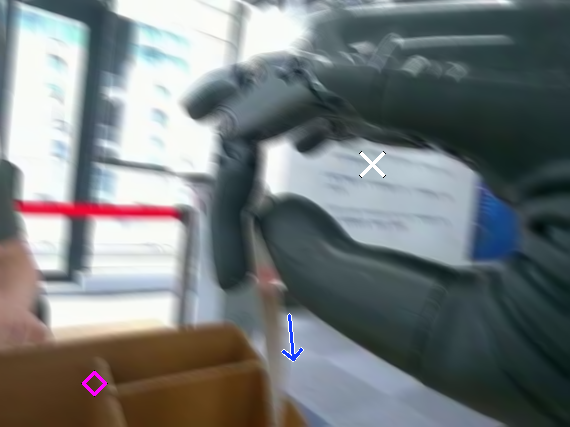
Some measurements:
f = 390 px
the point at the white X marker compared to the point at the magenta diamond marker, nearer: point at the magenta diamond marker
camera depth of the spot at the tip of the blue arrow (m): 2.39
